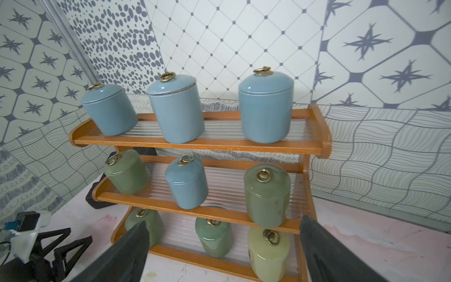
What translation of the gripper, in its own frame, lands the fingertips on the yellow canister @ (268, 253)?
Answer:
right: 8.1 cm, down: 21.3 cm, forward: 10.5 cm
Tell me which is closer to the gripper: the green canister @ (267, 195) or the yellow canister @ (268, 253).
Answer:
green canister
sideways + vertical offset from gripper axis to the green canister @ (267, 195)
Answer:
right: 6.3 cm, down: 8.6 cm
